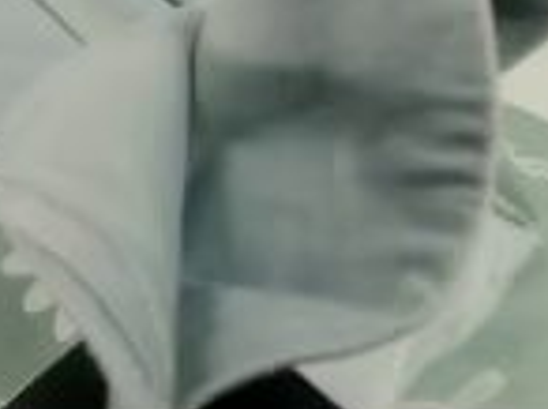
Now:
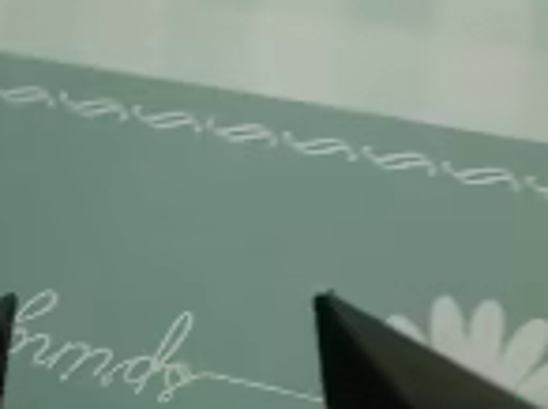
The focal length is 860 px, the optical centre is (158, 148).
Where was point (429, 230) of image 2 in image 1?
out of view
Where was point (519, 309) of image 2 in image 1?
out of view
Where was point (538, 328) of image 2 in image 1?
out of view
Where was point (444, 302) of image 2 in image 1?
out of view
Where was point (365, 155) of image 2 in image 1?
out of view
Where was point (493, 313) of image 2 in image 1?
out of view
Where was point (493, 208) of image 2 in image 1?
out of view
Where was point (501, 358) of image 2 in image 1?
out of view
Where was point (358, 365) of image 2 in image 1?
on the gripper
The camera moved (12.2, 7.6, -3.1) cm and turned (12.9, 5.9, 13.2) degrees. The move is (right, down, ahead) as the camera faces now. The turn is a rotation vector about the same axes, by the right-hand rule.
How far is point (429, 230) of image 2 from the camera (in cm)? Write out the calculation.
Same point in image 1: out of view, so can't triangulate
Depth ≈ 39.0 cm
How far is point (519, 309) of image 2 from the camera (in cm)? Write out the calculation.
Same point in image 1: out of view, so can't triangulate
Depth ≈ 38.4 cm
